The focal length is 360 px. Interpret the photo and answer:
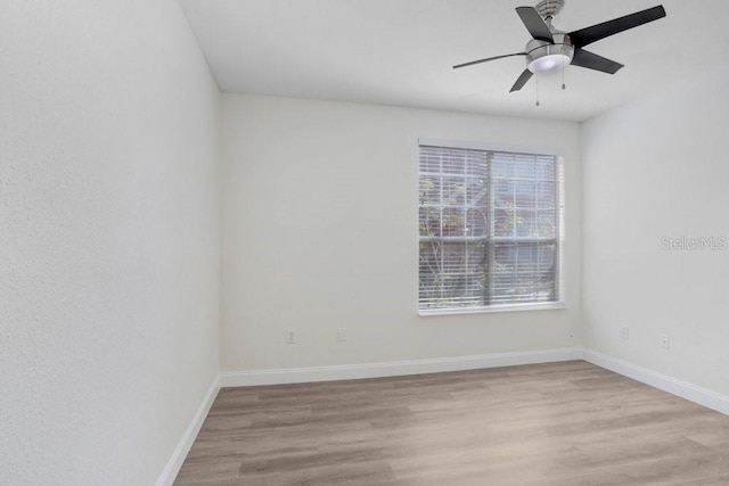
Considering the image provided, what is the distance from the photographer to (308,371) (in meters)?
3.36

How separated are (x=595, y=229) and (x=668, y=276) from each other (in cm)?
84

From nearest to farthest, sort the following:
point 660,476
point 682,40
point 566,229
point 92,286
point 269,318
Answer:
point 92,286, point 660,476, point 682,40, point 269,318, point 566,229

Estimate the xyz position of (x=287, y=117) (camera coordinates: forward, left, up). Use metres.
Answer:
(3.33, 0.71, 1.15)

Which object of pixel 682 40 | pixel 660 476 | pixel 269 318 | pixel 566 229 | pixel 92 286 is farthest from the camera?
pixel 566 229

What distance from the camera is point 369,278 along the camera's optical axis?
349cm

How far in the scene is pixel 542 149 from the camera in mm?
3930

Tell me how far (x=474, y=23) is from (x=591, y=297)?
3121mm

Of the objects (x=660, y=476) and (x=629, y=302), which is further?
(x=629, y=302)

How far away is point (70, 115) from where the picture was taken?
3.39ft

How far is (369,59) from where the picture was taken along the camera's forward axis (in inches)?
104

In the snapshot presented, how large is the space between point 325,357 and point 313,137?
2.07 meters

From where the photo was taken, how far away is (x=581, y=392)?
3.14 metres

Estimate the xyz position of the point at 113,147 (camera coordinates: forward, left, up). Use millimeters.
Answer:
(1288, 894, 341)

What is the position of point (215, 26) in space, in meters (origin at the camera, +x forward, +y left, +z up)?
(2.26, 0.93, 1.35)

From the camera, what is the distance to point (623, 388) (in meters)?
3.22

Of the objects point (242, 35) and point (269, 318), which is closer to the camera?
point (242, 35)

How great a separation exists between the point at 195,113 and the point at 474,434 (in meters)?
2.84

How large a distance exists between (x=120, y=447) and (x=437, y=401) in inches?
89.8

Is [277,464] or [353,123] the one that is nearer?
[277,464]

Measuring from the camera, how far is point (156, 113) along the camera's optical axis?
169 cm

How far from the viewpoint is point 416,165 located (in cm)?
360

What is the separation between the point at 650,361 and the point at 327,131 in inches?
144
